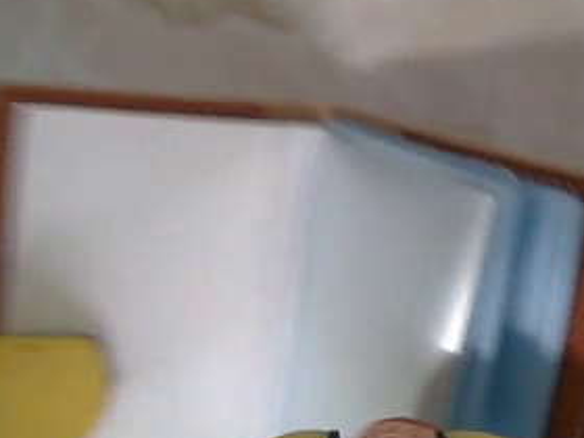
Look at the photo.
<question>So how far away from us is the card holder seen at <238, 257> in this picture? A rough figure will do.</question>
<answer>7in.</answer>
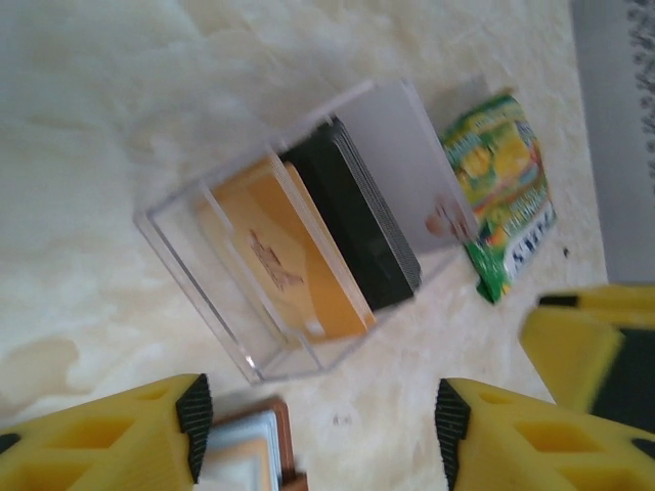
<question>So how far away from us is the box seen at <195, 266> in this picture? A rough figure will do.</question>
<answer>8in.</answer>
